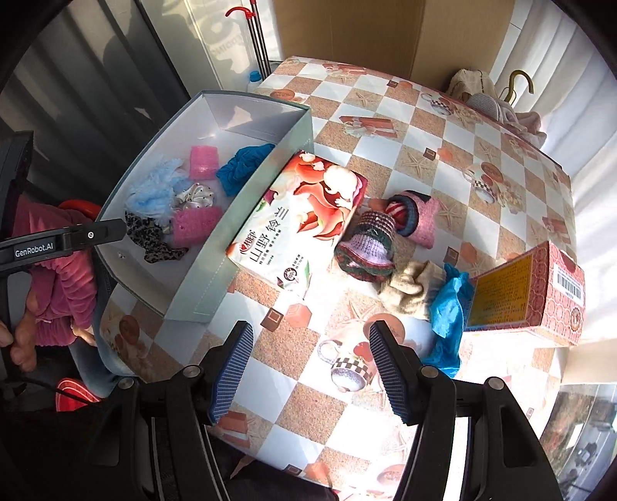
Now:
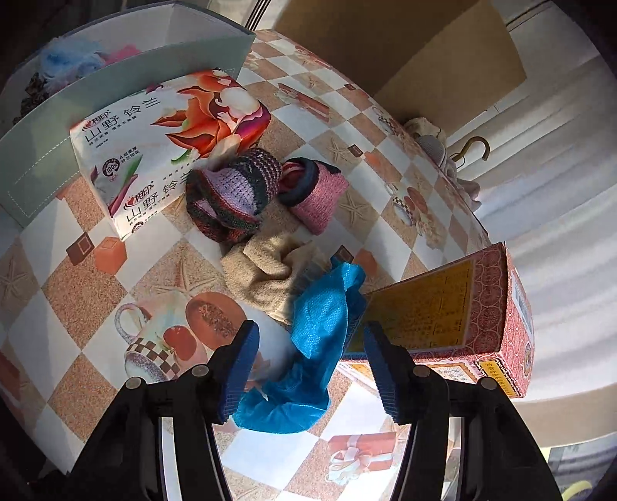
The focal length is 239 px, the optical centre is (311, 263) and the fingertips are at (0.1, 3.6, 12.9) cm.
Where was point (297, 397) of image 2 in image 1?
[441, 363]
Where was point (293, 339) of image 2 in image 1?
[433, 329]
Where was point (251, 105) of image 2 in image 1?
[351, 180]
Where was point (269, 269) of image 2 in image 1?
[409, 291]
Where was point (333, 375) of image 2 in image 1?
[461, 343]
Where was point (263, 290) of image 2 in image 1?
[409, 304]
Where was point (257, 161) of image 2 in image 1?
[377, 224]
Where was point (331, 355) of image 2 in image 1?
[457, 334]
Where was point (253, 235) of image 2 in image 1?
[393, 272]
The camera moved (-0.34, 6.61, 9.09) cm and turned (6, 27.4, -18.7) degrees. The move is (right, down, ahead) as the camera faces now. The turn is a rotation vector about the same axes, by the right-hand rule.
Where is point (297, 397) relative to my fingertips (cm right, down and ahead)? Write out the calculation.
In image 1: (441, 363)
Lens distortion: too large to triangulate
Depth by eye ≈ 15.0 cm
Right of the camera ≈ -1.0 cm
Down from the camera ≈ 9.5 cm
From the fingertips = (right, down, depth) - fingertips = (-1.0, 9.5, 15.0) - (0.1, 3.6, 12.9) = (-1.1, 5.9, 2.1) cm
Would the fingertips close on that exact spot? no
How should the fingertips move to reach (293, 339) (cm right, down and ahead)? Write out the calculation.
In image 1: (433, 329)
Lens distortion: too large to triangulate
Depth by eye ≈ 15.8 cm
Right of the camera ≈ -1.2 cm
Down from the camera ≈ 5.3 cm
From the fingertips = (right, down, depth) - fingertips = (-1.2, 5.3, 15.8) - (0.1, 3.6, 12.9) = (-1.3, 1.7, 2.9) cm
Would the fingertips close on that exact spot? no
